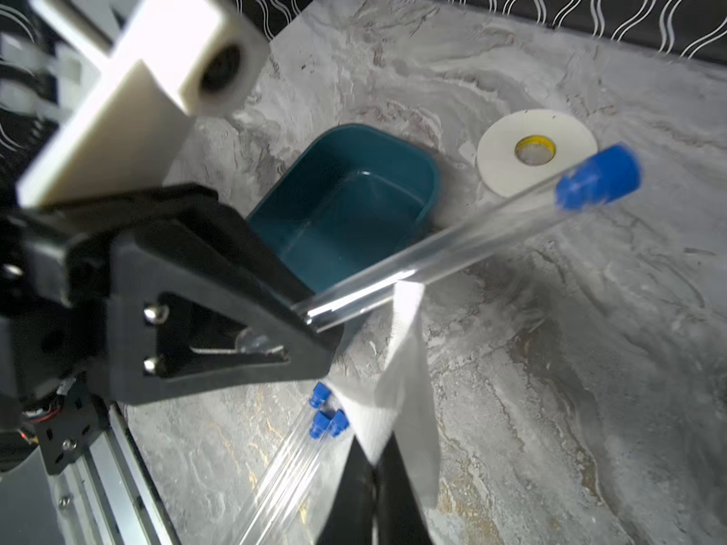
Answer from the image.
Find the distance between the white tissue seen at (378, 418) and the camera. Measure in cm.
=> 8
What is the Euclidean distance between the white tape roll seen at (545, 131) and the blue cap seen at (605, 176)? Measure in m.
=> 0.31
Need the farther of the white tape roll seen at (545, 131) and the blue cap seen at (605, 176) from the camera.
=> white tape roll
